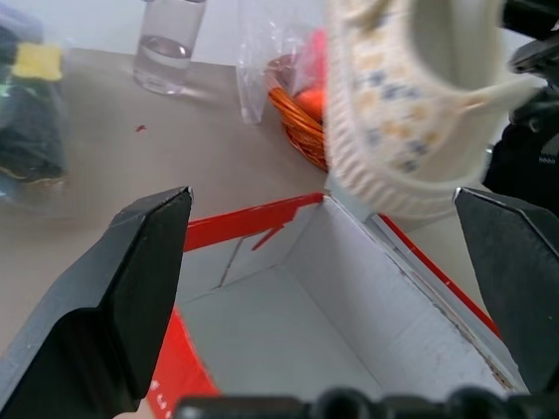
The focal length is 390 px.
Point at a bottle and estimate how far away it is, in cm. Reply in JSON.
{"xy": [168, 22], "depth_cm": 41.9}
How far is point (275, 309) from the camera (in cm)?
29.6
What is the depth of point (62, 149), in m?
0.293
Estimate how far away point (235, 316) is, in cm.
27.7
